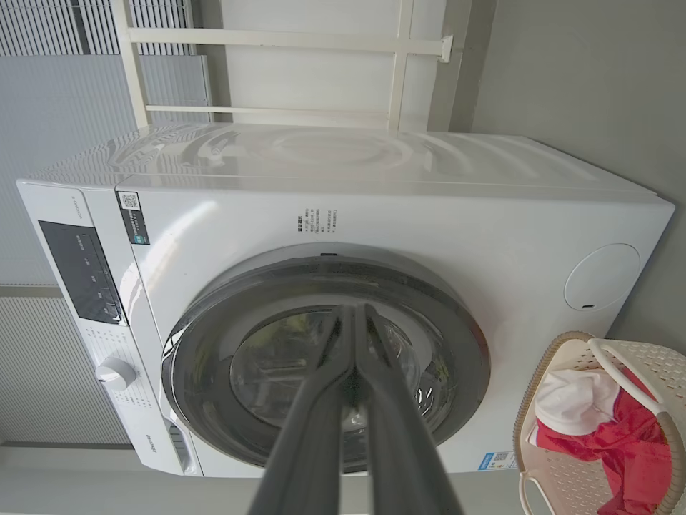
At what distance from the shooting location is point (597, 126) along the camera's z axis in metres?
0.516

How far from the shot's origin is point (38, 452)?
1.614 m

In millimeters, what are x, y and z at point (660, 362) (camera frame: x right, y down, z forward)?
(350, 115, 373)

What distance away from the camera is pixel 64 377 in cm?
142.3

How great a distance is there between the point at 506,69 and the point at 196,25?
0.789 meters

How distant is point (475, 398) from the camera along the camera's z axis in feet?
1.644

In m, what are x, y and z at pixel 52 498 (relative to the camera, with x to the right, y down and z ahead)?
(-1.253, 1.042, 1.440)

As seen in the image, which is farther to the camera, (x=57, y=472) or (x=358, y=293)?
(x=57, y=472)

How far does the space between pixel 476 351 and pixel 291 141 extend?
41.4 centimetres

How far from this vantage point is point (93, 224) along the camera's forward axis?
15.88 inches

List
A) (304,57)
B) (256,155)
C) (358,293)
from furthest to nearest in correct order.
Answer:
(304,57)
(256,155)
(358,293)

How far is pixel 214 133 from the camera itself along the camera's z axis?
0.602 metres

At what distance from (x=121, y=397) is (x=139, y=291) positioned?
231 mm

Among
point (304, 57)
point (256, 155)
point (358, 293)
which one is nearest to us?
point (358, 293)

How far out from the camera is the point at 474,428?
0.594m

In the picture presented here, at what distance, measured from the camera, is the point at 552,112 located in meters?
0.628

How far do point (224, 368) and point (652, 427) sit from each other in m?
0.527

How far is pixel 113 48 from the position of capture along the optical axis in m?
0.889

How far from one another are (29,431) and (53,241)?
1817 mm

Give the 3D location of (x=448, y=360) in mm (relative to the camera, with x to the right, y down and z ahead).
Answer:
(140, 137, 467)

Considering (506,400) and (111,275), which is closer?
(111,275)

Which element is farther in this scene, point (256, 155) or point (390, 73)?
point (390, 73)

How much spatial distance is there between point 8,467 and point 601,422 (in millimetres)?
2327
